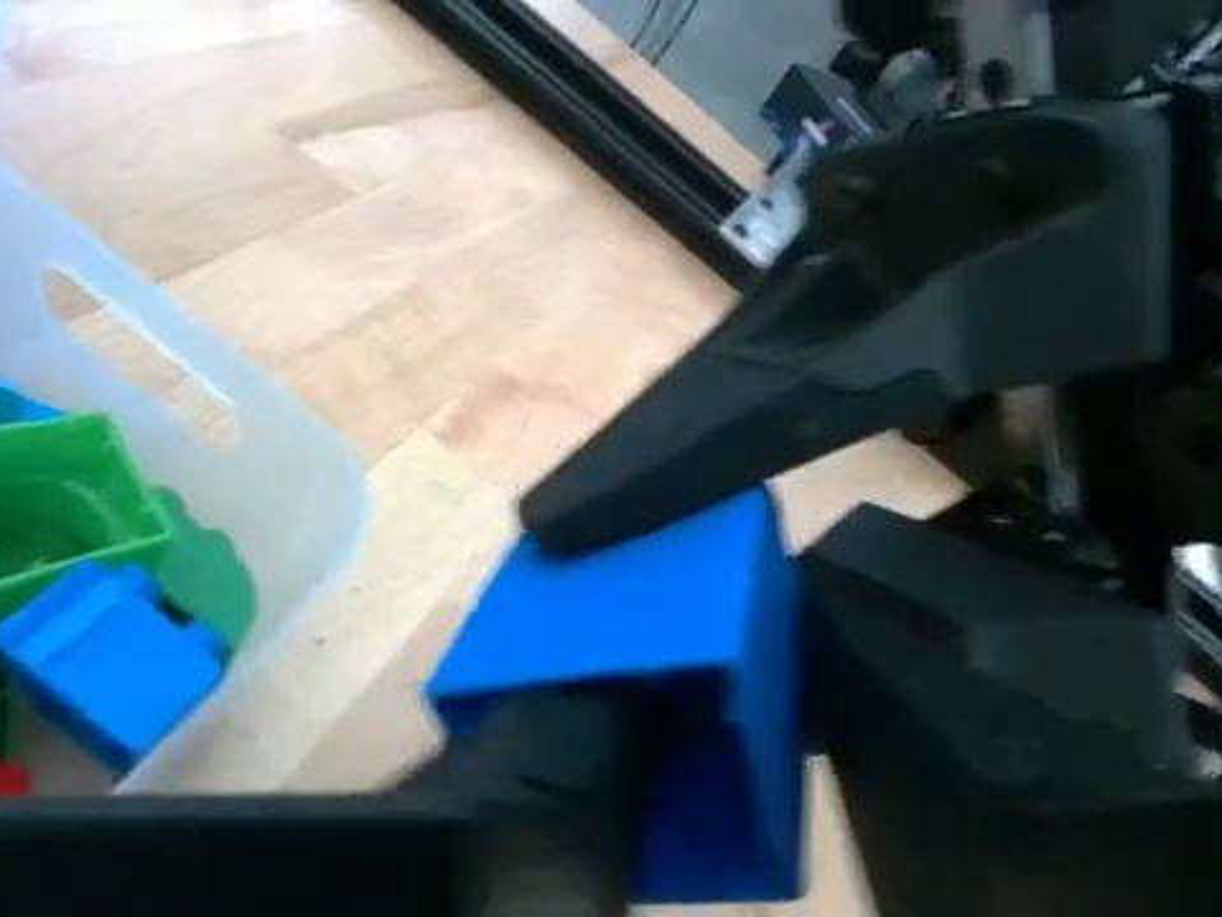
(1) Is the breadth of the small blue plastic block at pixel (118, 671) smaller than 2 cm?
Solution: no
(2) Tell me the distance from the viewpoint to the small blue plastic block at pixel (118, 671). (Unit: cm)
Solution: 14.6 cm
